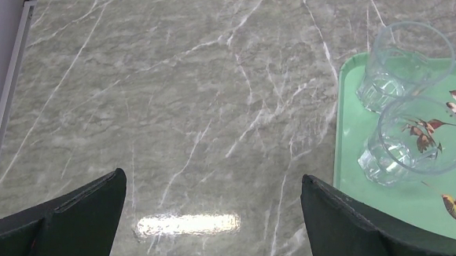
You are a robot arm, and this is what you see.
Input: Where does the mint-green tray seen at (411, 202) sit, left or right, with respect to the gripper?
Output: right
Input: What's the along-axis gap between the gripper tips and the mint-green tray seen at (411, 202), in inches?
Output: 3.8
